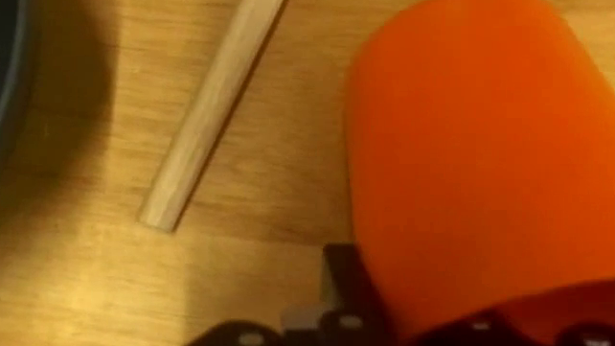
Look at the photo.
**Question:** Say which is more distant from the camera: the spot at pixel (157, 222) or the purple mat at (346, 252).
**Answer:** not in frame

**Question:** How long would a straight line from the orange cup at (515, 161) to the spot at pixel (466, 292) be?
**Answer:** ~0.030 m

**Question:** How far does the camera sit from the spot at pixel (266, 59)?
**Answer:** ~0.216 m

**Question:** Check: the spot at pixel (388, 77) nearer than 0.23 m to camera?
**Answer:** yes

